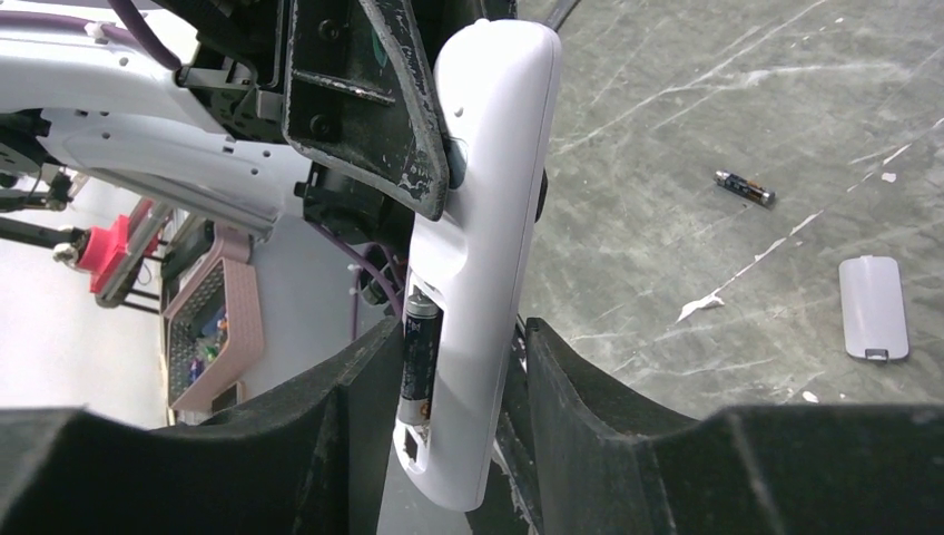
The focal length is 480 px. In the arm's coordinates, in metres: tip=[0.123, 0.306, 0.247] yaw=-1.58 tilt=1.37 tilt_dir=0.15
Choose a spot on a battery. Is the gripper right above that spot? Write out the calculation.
Battery: at (421, 322)
Where the gripper would land: (462, 325)
Offset right in the image ≈ -0.003 m
Offset up in the image ≈ -0.002 m
Image right, in the arm's axes = (cos(yaw), sin(yaw)) = (cos(-1.58), sin(-1.58)) = (-0.009, -1.000)
Image up, in the arm's axes = (-sin(yaw), cos(yaw)) = (1.000, -0.009)
Move = offset right × image right + offset up × image up = -0.003 × (-0.009, -1.000) + (-0.002) × (1.000, -0.009) = (-0.002, 0.003) m
Target = tip + move = (0.123, 0.306) + (-0.002, 0.003) = (0.121, 0.309) m
Length of the move = √((-0.002)² + 0.003²) = 0.004 m
Lined up (within 0.02 m)? 0.004 < 0.02, so yes
